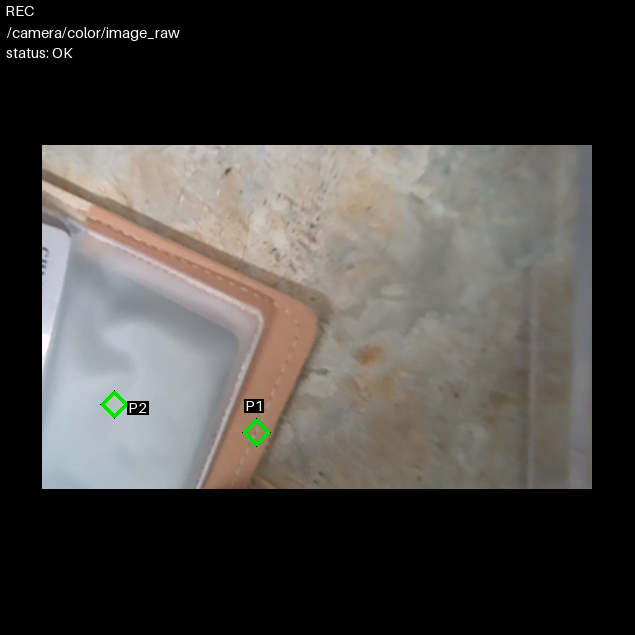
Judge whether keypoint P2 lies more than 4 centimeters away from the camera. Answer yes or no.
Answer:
yes
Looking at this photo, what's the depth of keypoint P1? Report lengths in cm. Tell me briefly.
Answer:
The camera is 9.1 centimeters from keypoint P1.
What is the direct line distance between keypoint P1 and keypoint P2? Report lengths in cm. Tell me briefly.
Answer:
Around 3.6 centimeters.
